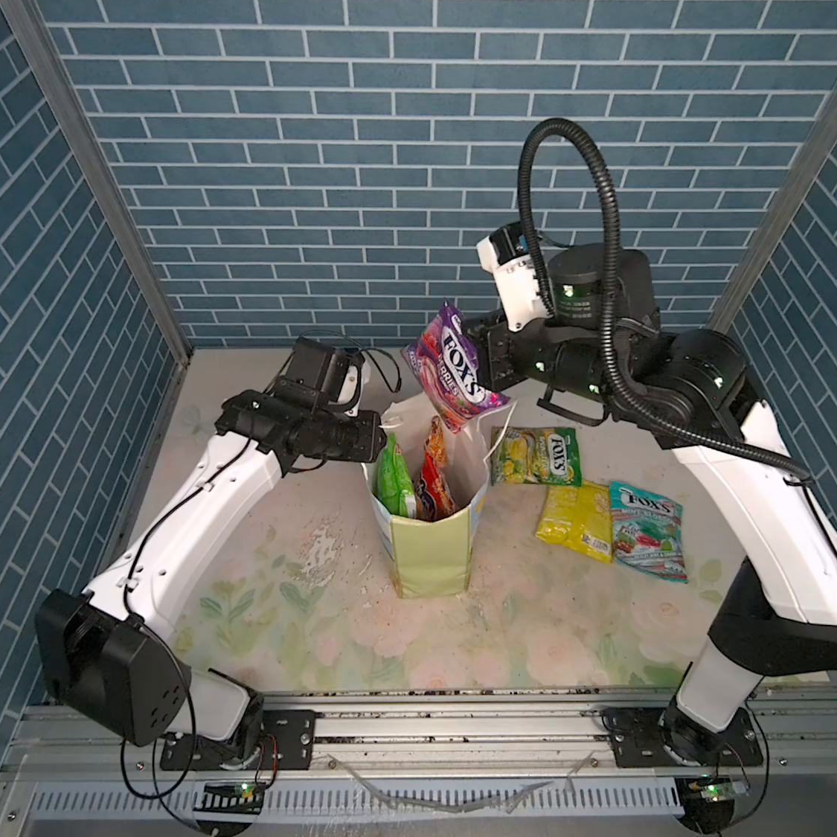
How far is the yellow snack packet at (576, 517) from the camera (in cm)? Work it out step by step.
Real span ≈ 12.6 cm
Endpoints: (539, 510), (614, 524)
Span in pixels = √((614 − 539)² + (524 − 510)²) = 76 px
Focal length ≈ 550 px
Distance from the camera = focal length × real span / span in pixels = 550 × 12.6 / 76 = 91.2 cm
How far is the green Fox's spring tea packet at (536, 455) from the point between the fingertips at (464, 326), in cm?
47.7
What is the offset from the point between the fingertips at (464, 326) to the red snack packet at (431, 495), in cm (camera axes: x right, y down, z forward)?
-3.3, 23.1, 25.3
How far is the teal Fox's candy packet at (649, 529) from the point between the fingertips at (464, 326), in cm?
53.8
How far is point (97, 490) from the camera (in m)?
0.955
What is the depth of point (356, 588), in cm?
89.4
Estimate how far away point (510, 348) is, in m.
0.508
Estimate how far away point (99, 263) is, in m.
0.971
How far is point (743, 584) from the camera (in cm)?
50.8
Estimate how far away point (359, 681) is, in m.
0.806
